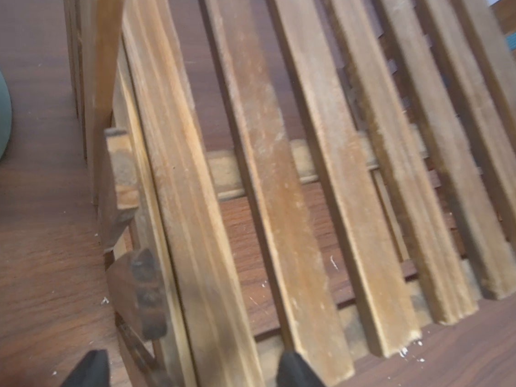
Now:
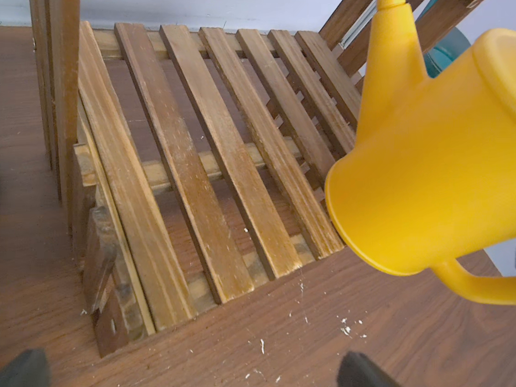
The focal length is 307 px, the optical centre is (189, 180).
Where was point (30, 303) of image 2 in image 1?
[44, 283]
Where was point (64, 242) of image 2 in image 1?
[86, 213]
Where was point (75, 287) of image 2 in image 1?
[97, 269]
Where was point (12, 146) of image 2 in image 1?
[30, 83]
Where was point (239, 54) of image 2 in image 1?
out of view
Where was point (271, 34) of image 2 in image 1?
out of view
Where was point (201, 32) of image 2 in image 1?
out of view
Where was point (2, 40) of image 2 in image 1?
out of view
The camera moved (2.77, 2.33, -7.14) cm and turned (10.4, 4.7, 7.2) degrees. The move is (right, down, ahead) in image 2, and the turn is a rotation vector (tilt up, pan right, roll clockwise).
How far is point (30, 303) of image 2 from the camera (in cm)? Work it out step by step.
Same point in image 1: (44, 283)
Lens distortion: small, but non-square pixels can throw off triangulation
Depth ≈ 27.6 cm
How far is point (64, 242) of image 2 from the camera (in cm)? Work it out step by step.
Same point in image 1: (86, 213)
Lens distortion: small
Corrected for the turn = (86, 213) rotated by (-10.4, -4.7, -7.2) degrees = (61, 289)
Parallax in y = 289 - 242 = 47 px
Pixels from centre = 289 - 180 = 109 px
Depth = (focal length × move down - pixels from centre × move ahead) / parallax = (307 × 2.33 - 109 × (-7.14)) / 47 = (715.31 - (-778.26)) / 47 = 1493.57 / 47 = 31.8 cm
